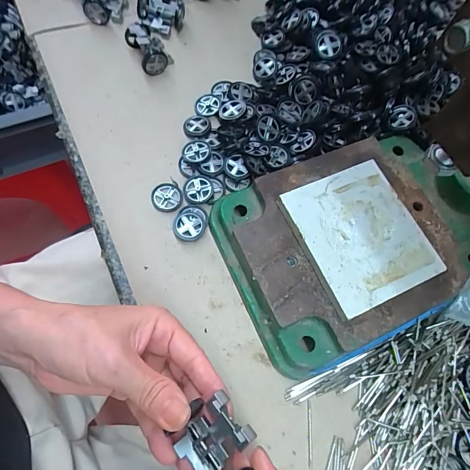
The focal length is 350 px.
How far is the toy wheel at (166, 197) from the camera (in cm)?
31.9
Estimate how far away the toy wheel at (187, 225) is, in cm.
30.9
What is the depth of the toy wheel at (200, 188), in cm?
32.2
